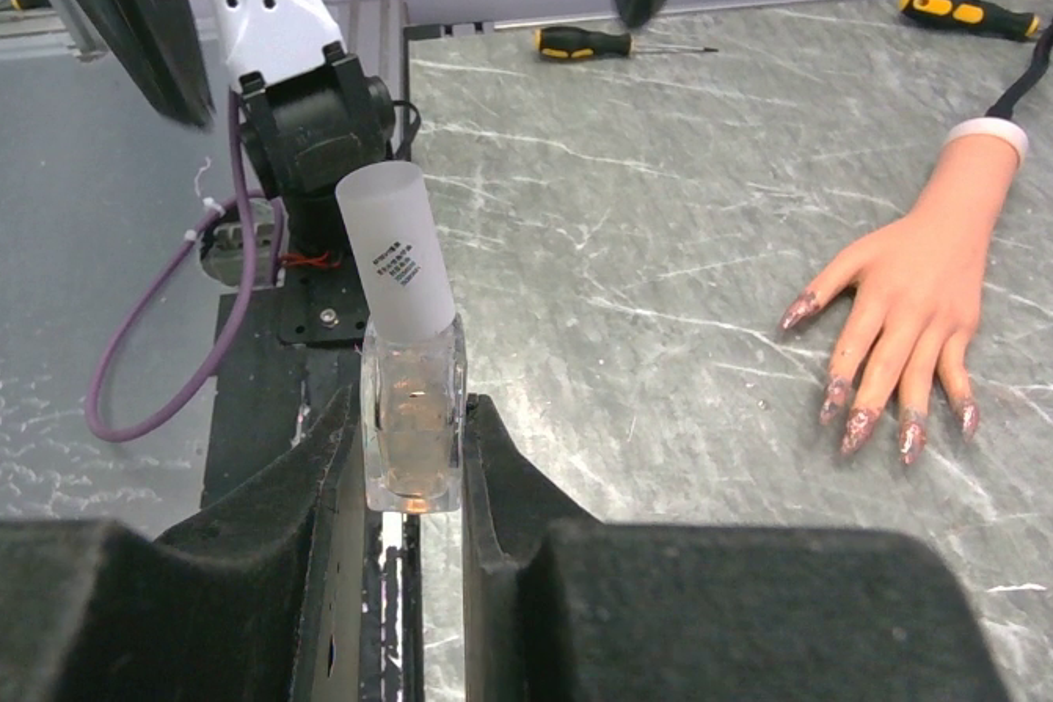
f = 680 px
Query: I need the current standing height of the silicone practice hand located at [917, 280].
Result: Roughly 4.2 cm
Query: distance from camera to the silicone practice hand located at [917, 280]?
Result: Roughly 41.2 cm
